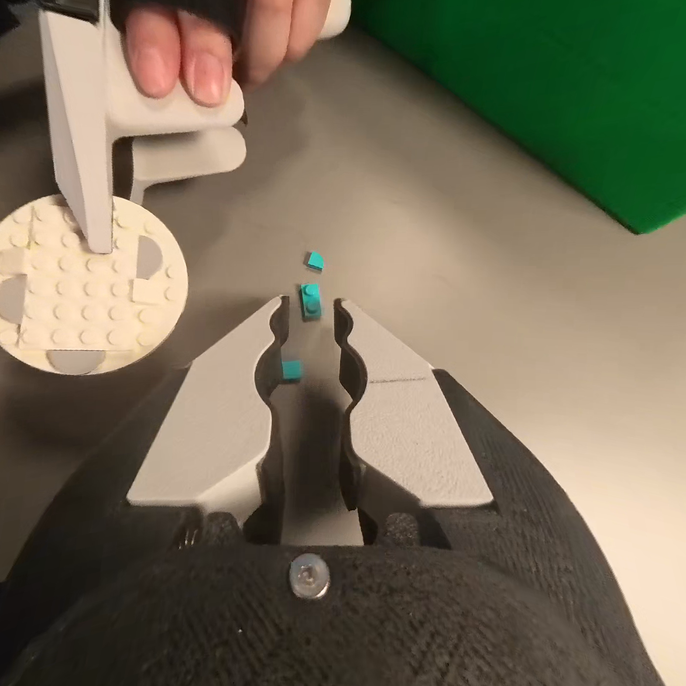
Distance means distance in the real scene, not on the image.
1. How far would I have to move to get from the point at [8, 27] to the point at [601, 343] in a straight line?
15.2 inches.
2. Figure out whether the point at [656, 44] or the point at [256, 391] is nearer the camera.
The point at [256, 391].
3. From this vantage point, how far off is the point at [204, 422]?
3.1 inches.
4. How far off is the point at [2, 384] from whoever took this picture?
5.3 inches.
